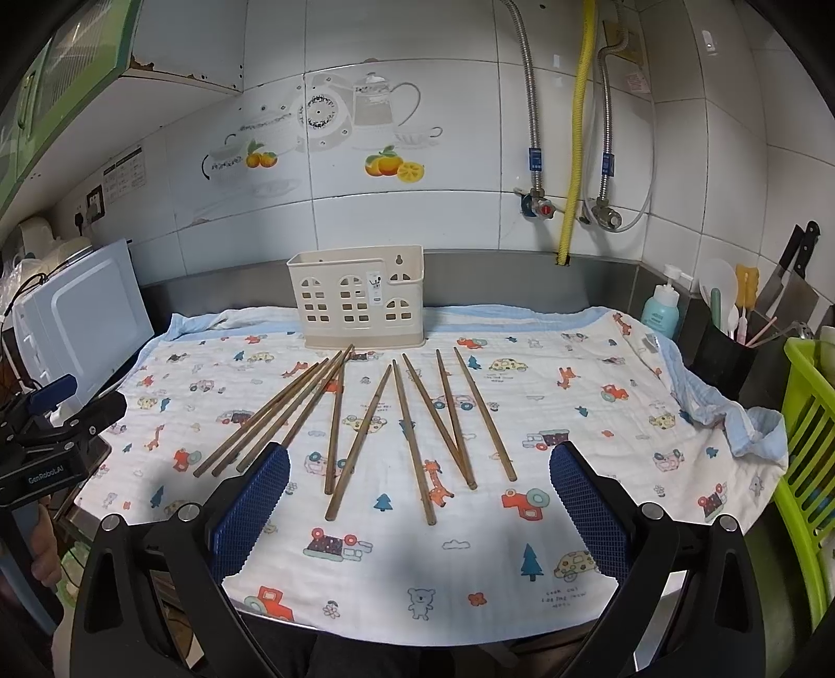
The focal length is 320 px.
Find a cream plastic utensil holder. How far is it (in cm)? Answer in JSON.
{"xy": [360, 298], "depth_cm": 44.3}
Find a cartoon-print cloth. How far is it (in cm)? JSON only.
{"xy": [502, 566], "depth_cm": 20.8}
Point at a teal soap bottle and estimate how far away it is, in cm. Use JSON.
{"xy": [659, 314], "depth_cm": 41.1}
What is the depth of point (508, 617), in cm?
16.9
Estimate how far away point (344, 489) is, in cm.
28.0
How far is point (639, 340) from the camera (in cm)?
43.5
